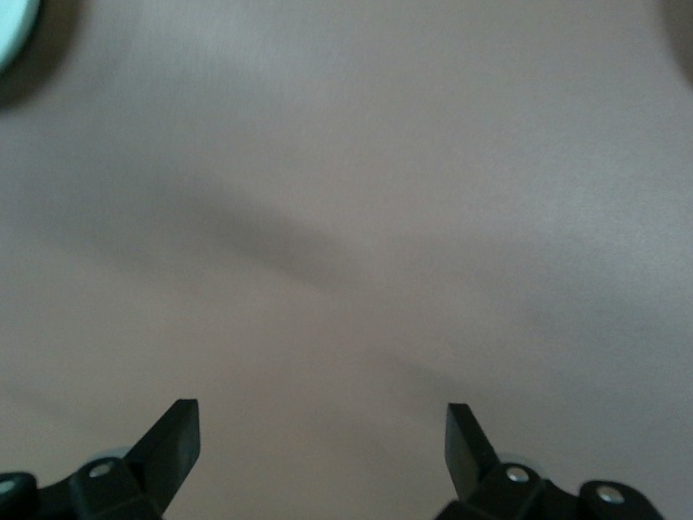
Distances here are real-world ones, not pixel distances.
Straight-line distance, the spot at pixel x=239, y=216 to the spot at pixel x=537, y=25: 8 inches.
Comparing how far the spot at pixel x=83, y=176 and the spot at pixel x=515, y=468 are from the camera, the nearer is the spot at pixel x=515, y=468.
The distance separating the spot at pixel x=515, y=468 and the spot at pixel x=83, y=176 is roughly 12 inches.
The estimated depth of the spot at pixel x=652, y=282 from the camera is 11 inches.
The z-distance from the camera to the spot at pixel x=136, y=195 is 11 inches.
Seen from the camera, the spot at pixel x=537, y=25 lies at a depth of 9 inches.
The spot at pixel x=239, y=216 has a depth from the camera of 11 inches.
The photo places the spot at pixel x=655, y=469 at a depth of 12 inches.
